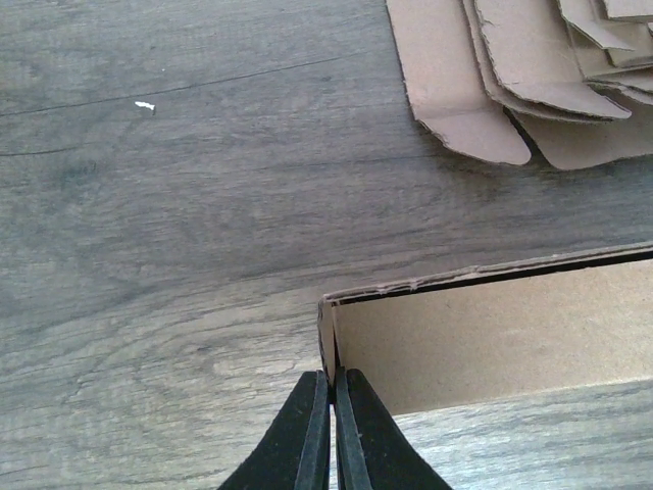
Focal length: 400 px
A string stretched from pixel (503,406) to pixel (602,20) would measure 24.5 centimetres.
Between pixel (202,279) and pixel (0,162), the distance is 16.2 centimetres.
Pixel (503,406) is at a depth of 21.8 centimetres.
Looking through the camera, pixel (202,279) is about 24.0 centimetres away.
Pixel (635,432) sits 21.3 centimetres from the camera.
